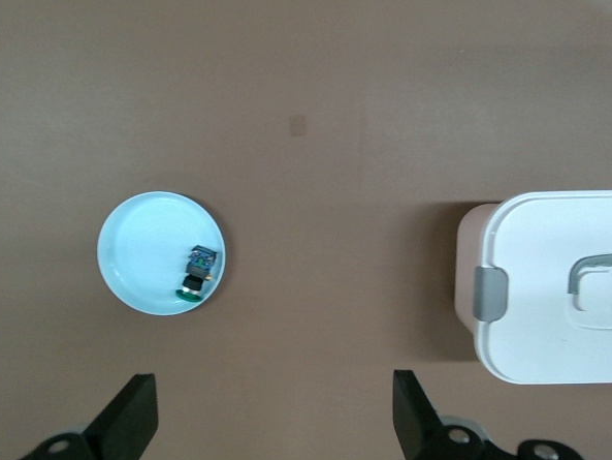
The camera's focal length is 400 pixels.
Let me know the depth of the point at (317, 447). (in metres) 0.651 m
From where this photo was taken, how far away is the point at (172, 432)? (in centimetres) 63.9 cm
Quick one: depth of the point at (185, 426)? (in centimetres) 63.9 cm
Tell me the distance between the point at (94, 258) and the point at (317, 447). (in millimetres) 462 mm
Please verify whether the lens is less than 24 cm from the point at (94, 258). no
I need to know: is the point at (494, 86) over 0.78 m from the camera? no
